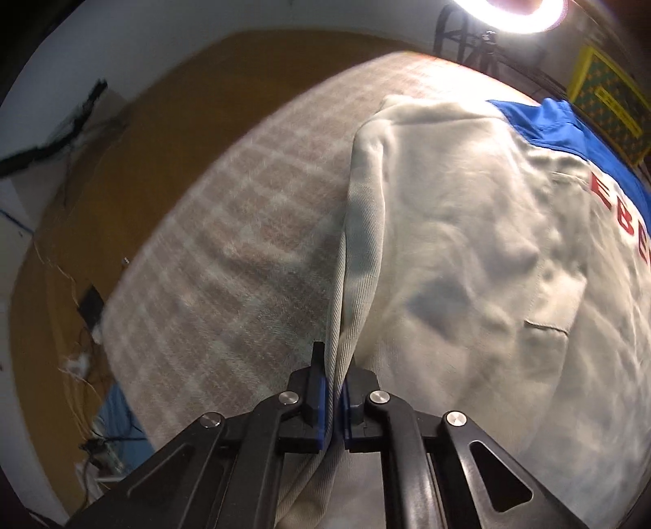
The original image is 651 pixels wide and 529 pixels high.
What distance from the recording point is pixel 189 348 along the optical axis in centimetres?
15.9

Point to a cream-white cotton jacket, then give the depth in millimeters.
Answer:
(468, 252), 127 millimeters

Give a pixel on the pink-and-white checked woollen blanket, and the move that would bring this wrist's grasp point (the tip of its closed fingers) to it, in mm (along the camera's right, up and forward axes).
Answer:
(244, 244), offset (-62, 65, 50)

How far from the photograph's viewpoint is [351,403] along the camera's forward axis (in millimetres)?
74

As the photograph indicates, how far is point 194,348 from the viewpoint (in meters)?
0.158

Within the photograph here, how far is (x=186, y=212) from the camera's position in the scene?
8.23 inches

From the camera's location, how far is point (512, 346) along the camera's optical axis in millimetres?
111

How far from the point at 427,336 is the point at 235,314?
0.119 m

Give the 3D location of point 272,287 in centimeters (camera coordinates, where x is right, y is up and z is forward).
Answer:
(-3.4, -0.3, 15.9)

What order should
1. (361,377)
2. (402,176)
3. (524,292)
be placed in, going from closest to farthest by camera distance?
1. (361,377)
2. (524,292)
3. (402,176)

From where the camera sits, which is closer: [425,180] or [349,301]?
[349,301]

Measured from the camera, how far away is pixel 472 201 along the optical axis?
0.440ft

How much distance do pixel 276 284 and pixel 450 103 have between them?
0.212 meters

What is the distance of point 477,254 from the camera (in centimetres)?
12.6

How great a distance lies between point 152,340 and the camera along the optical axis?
17.2 centimetres

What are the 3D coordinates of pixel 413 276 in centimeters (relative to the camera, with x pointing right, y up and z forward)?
(4.7, 0.4, 12.8)

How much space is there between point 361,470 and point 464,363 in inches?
3.01

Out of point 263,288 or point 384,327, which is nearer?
point 384,327

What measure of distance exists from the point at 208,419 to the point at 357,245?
9.5 cm
